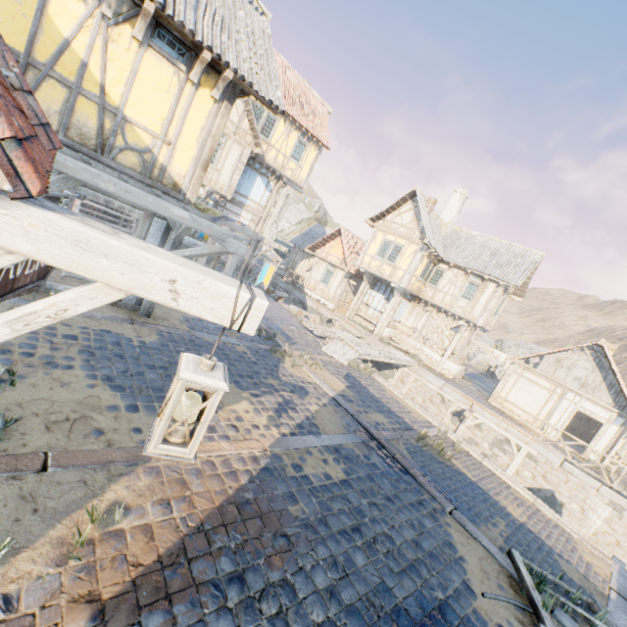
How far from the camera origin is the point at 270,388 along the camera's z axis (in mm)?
7414

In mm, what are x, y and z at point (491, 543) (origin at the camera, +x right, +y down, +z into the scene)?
(3208, 4145, 5656)

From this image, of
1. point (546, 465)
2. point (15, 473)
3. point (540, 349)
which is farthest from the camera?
point (540, 349)

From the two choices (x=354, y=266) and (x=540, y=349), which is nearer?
(x=354, y=266)

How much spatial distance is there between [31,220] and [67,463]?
3416 mm

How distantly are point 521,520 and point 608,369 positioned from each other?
14514mm

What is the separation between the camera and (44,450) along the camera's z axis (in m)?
3.46

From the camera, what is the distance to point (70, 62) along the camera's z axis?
18.1 ft

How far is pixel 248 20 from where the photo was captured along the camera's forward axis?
8.12 m

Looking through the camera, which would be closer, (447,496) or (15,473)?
(15,473)

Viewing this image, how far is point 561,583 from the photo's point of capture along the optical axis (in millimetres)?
5363

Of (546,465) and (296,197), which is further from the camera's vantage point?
(296,197)

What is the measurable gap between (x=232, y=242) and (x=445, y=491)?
675cm

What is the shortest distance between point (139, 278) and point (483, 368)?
4091 centimetres

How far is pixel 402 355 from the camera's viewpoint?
19.1m

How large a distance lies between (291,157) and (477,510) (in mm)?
20044

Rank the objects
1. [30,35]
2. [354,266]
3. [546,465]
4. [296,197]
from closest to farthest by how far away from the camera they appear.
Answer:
[30,35] → [546,465] → [354,266] → [296,197]

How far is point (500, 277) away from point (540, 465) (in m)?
10.6

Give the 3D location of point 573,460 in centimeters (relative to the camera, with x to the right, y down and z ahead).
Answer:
(1199, 679, 1445)

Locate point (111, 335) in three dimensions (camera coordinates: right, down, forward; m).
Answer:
(-4.06, 0.44, 6.30)

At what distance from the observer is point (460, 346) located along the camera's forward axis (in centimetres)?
2125

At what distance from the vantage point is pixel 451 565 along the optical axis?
15.5 ft

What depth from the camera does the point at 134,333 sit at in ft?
22.4
